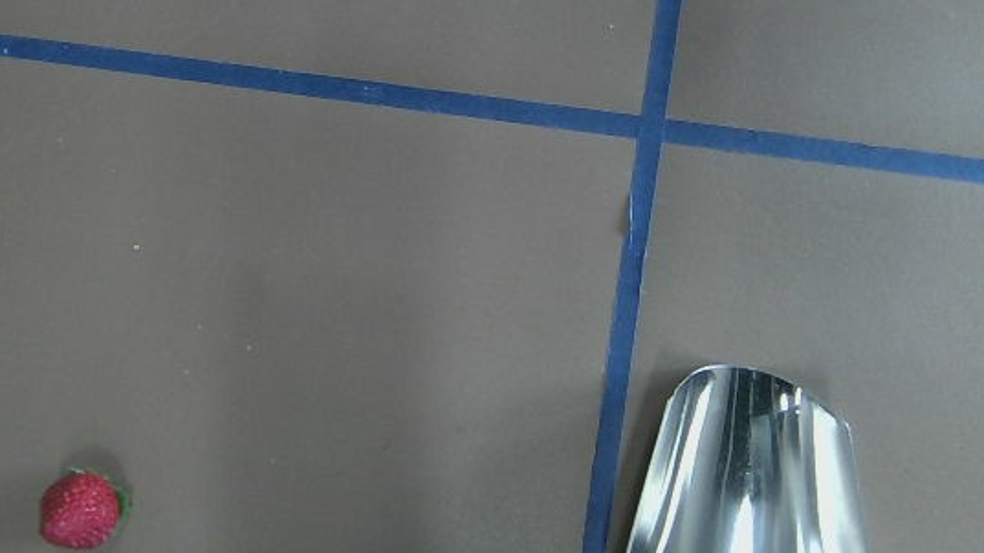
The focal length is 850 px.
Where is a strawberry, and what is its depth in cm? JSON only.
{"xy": [85, 506], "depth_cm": 34.8}
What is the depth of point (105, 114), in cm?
37.7
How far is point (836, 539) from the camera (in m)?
0.333
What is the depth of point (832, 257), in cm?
35.0
